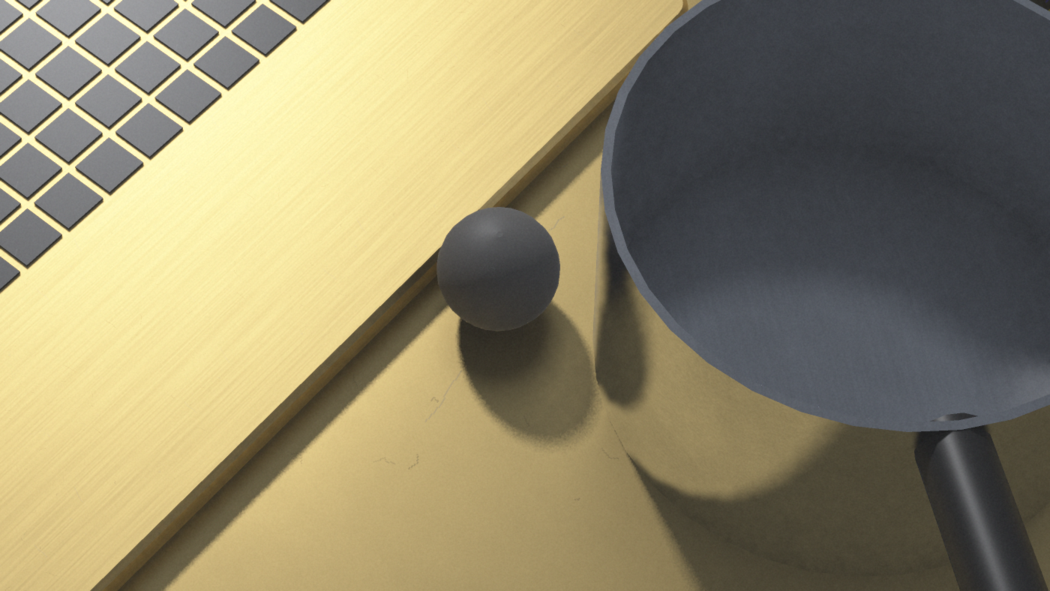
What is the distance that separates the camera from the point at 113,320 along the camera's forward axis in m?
0.777

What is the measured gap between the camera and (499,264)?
0.762 meters

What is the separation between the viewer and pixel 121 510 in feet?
2.429

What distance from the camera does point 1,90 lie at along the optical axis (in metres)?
0.824

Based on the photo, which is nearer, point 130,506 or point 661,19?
point 130,506

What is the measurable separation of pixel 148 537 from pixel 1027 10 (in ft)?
1.032

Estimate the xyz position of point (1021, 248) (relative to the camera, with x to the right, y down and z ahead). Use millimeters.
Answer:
(166, -16, 812)

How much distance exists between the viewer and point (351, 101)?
82.7 cm

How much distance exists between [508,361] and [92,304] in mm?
135

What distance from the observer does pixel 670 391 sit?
0.709m

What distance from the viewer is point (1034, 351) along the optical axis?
2.591 ft

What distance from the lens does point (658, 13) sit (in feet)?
2.794

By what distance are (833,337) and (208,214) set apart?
0.209 metres

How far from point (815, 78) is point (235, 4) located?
0.204m

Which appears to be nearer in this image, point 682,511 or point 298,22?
point 682,511

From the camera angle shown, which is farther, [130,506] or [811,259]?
[811,259]

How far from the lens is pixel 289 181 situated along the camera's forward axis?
2.652 ft

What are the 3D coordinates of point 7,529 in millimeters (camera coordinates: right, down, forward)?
(-157, 71, 736)

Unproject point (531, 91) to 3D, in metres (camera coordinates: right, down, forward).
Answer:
(0.002, -0.070, 0.831)

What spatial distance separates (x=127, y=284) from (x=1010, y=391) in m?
0.287

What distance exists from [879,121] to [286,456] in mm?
230
